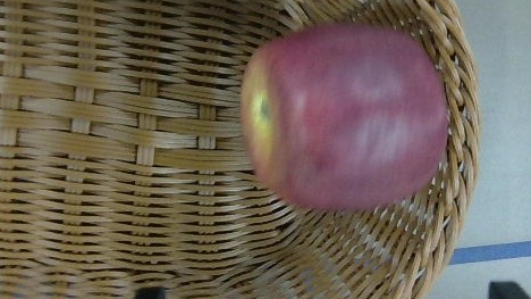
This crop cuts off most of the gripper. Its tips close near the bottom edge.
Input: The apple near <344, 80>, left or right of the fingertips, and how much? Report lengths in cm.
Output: My estimate is 1.3 centimeters right.
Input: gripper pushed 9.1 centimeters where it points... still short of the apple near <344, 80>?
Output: No
